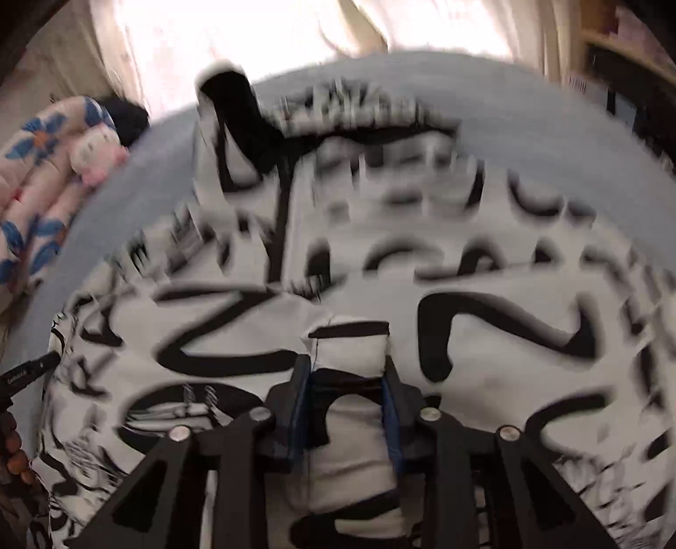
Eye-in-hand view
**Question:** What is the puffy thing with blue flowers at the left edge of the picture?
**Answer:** A pink and white padded fabric item, maybe a blanket or cushion

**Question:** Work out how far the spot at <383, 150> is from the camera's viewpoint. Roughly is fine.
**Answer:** 21cm.

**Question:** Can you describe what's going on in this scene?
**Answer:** A black gripper is pinching a white fabric item covered in bold black lettering and markings, which is spread over a grey-blue surface. A padded floral item and a small pink plush toy are on the left, and bright light comes through pale curtains at the back. Shelves with assorted items are partly visible on the right.

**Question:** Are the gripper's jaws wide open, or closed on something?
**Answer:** Closed on a fold of fabric

